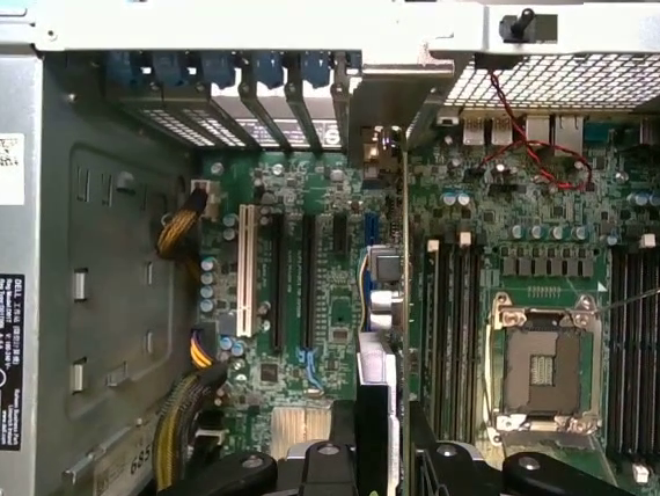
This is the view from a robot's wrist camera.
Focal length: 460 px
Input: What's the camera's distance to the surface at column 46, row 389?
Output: About 0.173 m.
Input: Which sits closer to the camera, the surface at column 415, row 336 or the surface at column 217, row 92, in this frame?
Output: Pretty sure it's the surface at column 217, row 92.
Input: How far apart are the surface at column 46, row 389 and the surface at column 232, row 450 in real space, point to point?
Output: It comes to 0.165 m.
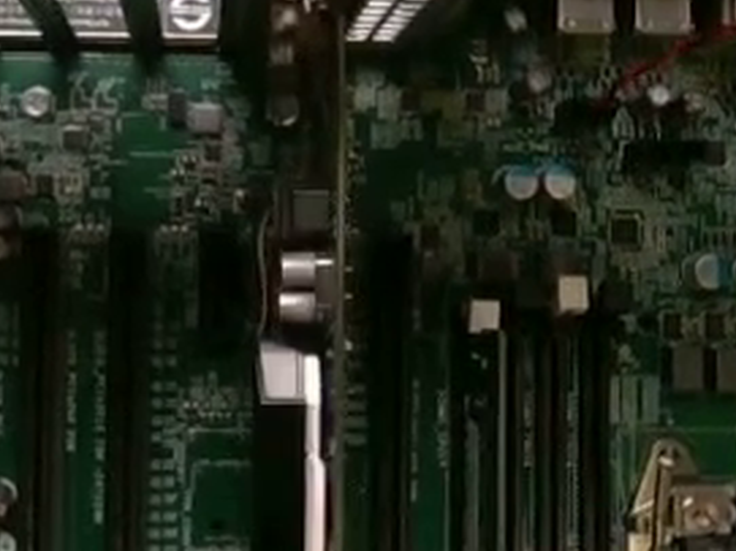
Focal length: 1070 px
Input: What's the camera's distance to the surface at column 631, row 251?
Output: About 0.268 m.
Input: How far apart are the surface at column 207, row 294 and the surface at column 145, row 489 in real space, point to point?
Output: It comes to 0.048 m.
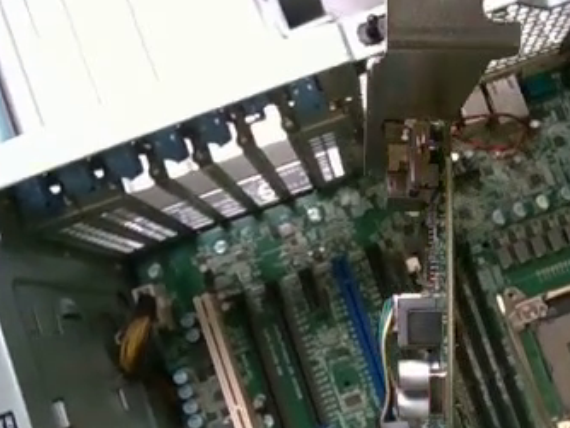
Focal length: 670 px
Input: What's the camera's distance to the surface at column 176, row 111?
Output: About 0.260 m.
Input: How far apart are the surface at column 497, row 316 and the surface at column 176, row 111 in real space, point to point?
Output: It comes to 0.218 m.
